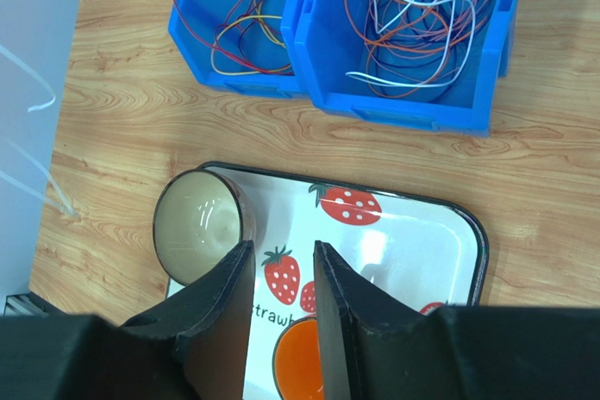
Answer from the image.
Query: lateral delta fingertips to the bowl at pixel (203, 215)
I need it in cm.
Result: Left by 10.0 centimetres.
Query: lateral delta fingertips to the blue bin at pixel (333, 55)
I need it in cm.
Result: Right by 4.4 centimetres.
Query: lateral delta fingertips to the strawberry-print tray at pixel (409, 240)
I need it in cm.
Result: Right by 11.8 centimetres.
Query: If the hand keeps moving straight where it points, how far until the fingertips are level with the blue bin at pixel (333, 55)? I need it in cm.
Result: 23.4 centimetres.
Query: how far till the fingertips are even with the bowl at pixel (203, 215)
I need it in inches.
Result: 7.8 inches.
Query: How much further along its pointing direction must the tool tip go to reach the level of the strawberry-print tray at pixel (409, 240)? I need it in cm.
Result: 11.4 centimetres.
